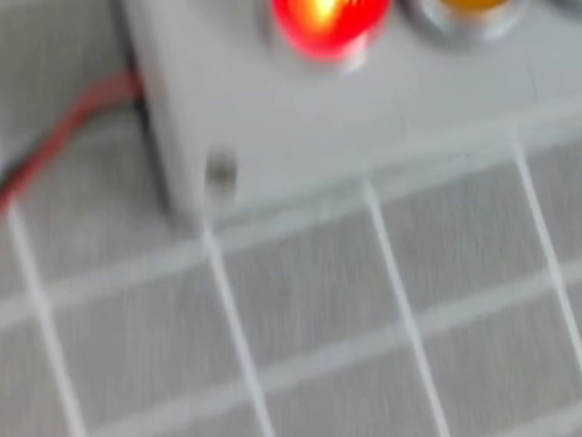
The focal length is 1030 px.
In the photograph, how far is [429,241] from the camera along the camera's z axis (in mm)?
298

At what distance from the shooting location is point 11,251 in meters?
0.27

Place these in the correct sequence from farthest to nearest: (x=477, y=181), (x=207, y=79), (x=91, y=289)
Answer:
(x=477, y=181), (x=91, y=289), (x=207, y=79)

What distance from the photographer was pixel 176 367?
11.00 inches

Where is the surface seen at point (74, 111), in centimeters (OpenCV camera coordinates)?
(-5.9, -2.9, 28.0)

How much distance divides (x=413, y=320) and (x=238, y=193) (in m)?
0.09

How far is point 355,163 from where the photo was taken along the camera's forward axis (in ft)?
0.75

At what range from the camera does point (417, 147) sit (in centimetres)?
23.1

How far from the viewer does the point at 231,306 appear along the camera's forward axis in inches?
11.18

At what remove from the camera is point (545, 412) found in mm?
299

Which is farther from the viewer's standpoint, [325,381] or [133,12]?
[325,381]

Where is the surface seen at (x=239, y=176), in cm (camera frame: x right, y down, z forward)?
(-1.1, -0.9, 22.2)

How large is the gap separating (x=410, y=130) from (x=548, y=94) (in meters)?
0.04

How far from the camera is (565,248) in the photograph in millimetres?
305

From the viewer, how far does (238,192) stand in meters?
0.22

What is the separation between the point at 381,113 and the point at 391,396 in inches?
3.79

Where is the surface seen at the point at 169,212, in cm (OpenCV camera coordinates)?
(-3.3, -0.2, 28.4)

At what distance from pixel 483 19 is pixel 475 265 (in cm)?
9.5

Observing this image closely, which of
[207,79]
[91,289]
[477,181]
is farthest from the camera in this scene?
[477,181]

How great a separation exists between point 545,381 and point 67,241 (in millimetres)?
141

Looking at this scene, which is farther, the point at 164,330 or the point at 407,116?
the point at 164,330

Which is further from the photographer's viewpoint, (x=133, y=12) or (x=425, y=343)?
(x=425, y=343)

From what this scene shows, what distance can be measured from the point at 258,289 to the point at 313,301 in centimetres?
1.6
